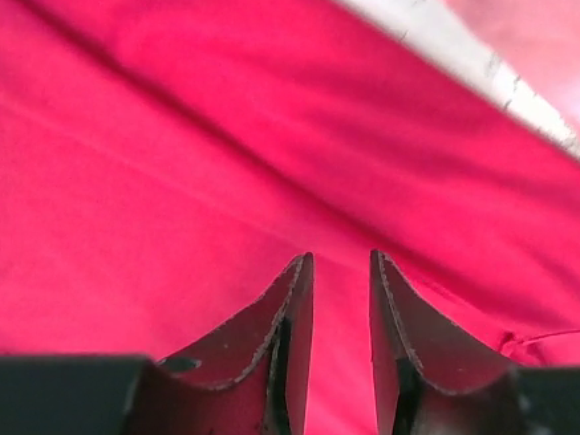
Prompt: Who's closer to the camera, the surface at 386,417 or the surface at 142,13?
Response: surface at 386,417

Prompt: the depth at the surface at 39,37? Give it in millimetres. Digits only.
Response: 223

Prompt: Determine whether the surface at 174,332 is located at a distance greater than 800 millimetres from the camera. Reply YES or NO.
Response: NO

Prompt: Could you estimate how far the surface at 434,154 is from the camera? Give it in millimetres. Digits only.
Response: 266

